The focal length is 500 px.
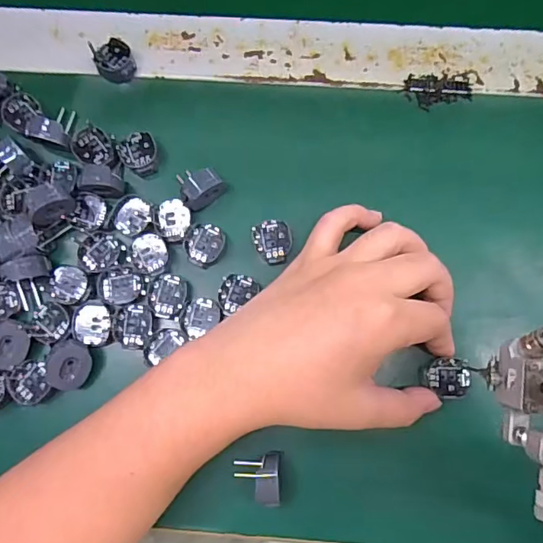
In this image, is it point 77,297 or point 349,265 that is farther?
point 77,297

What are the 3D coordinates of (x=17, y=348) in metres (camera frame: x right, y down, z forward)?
(-0.159, 0.048, 0.315)

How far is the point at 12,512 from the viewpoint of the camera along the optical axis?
25.9 cm

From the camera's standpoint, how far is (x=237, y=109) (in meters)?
0.35

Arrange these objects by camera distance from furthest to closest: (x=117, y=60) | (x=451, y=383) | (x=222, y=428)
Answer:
(x=117, y=60)
(x=451, y=383)
(x=222, y=428)

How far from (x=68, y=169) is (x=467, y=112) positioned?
273 mm

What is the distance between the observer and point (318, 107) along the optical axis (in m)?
0.35

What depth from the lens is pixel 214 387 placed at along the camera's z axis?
0.839 feet

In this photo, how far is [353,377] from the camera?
260mm

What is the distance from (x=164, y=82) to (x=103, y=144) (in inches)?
2.45

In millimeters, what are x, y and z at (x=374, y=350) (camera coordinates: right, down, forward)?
(52, 40, 255)

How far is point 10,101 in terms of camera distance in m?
0.34

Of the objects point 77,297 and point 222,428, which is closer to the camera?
point 222,428

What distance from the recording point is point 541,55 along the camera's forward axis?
0.35 meters

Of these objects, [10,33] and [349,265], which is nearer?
[349,265]

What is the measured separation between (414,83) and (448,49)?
0.116 feet

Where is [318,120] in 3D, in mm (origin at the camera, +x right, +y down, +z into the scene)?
(32, -105, 347)

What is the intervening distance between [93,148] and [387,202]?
0.670 feet

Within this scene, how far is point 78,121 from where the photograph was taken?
0.34m

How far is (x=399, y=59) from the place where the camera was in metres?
0.35

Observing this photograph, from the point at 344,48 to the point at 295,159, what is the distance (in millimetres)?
86

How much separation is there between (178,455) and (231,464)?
2.81 inches

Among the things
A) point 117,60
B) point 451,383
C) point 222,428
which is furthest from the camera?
point 117,60
